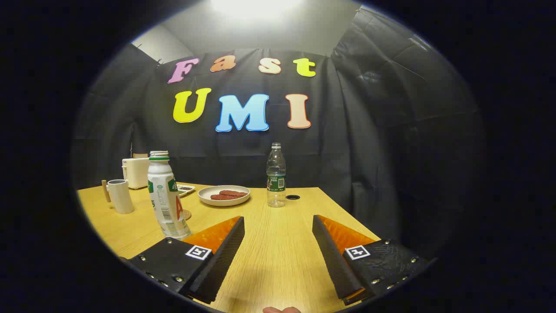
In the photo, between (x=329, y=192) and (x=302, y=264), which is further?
(x=329, y=192)

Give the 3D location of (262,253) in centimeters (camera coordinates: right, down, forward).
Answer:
(-3.4, 18.6, 20.2)

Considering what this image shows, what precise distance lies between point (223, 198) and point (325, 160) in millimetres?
710

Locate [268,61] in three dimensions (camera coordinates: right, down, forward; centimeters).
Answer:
(-11.4, -99.7, 92.8)

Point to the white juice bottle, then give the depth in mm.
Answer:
(163, 195), 167 mm

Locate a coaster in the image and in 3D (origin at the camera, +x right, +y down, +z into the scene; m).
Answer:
[186,214], at (-0.273, 0.172, 0.316)

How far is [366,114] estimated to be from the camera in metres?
0.777

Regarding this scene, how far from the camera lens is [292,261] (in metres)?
0.178

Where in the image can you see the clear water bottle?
[276, 176]

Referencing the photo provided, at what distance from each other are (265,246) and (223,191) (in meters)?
0.416

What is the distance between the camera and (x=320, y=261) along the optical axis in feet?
0.568

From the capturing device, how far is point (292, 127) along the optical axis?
0.935 m

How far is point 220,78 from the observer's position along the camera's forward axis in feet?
2.883

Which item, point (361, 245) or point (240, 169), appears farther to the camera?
point (240, 169)

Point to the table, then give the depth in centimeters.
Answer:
[278, 243], 23.8 centimeters

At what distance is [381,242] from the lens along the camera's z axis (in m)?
0.065

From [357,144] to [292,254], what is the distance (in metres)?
0.844

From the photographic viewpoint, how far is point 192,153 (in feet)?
2.806

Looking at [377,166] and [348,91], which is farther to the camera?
[348,91]

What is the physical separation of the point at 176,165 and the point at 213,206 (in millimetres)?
702

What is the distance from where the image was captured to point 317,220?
131 mm
